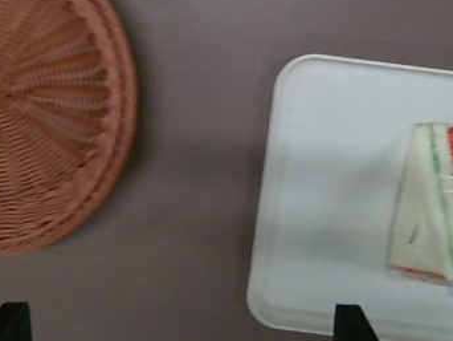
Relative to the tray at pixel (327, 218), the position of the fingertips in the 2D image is lower.
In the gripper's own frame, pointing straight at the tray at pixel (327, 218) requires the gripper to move down.
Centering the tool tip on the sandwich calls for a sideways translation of 0.211 m right.
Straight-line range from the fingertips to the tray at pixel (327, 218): 0.341 m.
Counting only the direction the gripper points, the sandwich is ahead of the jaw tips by 0.299 m.
